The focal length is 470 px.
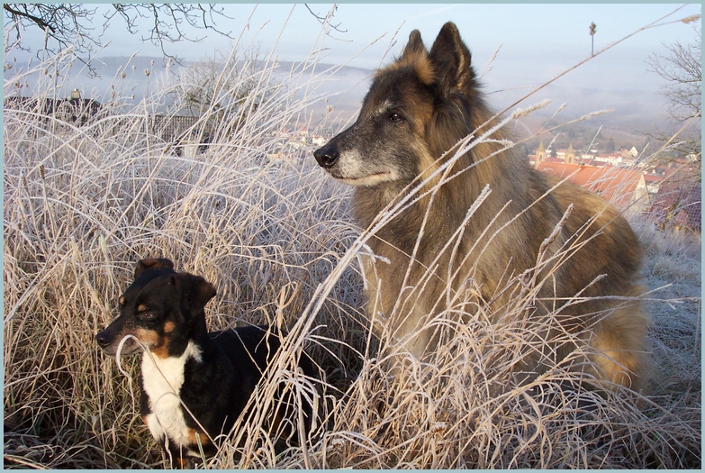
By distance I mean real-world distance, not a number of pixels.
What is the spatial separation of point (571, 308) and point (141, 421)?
2527 millimetres

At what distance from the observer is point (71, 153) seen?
3.86 metres

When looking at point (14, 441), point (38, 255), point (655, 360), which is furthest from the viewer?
point (655, 360)

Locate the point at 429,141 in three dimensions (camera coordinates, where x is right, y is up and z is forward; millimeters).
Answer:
(420, 518, 2557)

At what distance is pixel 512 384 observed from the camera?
229cm

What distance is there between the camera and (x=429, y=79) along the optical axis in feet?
8.37

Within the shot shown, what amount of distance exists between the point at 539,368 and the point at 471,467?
0.92m

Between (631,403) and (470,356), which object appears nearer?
(470,356)

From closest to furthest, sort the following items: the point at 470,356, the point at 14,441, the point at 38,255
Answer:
1. the point at 470,356
2. the point at 14,441
3. the point at 38,255

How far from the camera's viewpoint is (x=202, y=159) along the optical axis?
12.9ft

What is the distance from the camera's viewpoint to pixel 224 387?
2.32 m

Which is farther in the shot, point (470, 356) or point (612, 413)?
point (612, 413)

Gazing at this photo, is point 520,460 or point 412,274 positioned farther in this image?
point 412,274

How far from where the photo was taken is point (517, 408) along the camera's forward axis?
2.07 meters

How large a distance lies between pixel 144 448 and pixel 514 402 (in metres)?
1.93

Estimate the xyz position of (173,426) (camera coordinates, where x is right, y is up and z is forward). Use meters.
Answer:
(-0.84, -0.89, 2.20)

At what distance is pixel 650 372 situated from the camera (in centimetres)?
311

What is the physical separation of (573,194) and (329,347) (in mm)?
2002

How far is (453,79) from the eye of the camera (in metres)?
2.53

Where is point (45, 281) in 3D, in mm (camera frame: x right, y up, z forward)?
(-1750, -257, 2658)

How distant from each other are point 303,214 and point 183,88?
64.9 inches

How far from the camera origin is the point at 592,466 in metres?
2.18

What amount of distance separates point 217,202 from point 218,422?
4.97 ft
